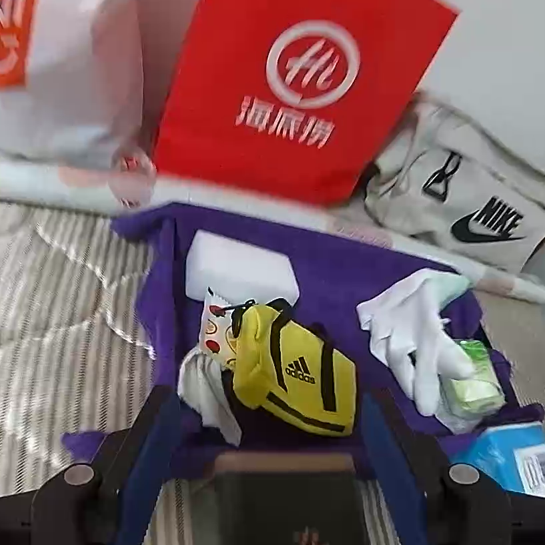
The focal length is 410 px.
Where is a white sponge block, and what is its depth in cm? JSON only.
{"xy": [241, 261], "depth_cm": 31.0}
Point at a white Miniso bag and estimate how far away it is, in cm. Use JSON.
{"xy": [11, 28], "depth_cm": 19.6}
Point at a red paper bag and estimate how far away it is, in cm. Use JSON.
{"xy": [298, 75], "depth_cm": 33.4}
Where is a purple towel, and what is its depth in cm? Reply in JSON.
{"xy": [331, 265], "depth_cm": 38.5}
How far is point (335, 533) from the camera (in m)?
0.17
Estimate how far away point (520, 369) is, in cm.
45.0
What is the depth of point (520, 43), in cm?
43.0
